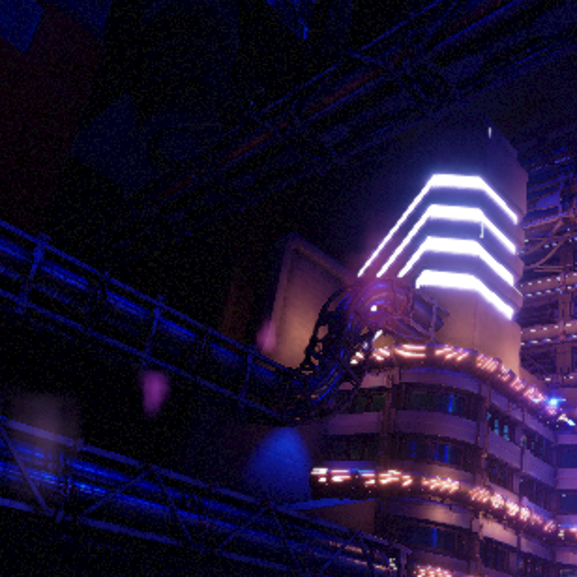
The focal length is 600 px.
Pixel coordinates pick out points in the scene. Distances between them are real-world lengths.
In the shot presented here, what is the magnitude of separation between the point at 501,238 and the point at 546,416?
12578 mm

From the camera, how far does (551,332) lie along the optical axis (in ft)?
176

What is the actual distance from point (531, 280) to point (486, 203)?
18742mm

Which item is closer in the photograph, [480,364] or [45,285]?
[45,285]

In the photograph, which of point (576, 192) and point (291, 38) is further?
point (291, 38)

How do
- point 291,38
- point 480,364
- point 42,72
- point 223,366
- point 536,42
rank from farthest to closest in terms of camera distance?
point 291,38 → point 480,364 → point 42,72 → point 223,366 → point 536,42

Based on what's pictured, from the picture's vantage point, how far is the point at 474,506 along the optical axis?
3353 centimetres

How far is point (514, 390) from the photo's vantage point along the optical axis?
127 feet

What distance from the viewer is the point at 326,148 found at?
80.6ft

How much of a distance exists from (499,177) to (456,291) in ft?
33.8

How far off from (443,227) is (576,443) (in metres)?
16.8

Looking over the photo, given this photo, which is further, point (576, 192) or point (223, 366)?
point (576, 192)

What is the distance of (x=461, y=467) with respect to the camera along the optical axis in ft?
112

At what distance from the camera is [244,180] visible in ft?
86.7

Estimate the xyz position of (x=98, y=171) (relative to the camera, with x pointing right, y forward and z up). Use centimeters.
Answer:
(-1607, 5010, 953)

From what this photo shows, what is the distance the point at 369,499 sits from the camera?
1313 inches

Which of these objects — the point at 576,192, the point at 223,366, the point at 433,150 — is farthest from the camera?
the point at 576,192

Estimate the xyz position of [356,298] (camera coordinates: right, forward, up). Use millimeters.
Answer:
(3400, 31999, -745)

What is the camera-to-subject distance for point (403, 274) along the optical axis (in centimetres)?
4202

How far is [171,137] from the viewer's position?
4015 centimetres

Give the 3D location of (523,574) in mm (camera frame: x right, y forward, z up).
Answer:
(14251, 36741, -17675)

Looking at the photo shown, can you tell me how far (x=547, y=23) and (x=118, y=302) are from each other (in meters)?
15.7

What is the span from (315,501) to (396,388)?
8296 millimetres
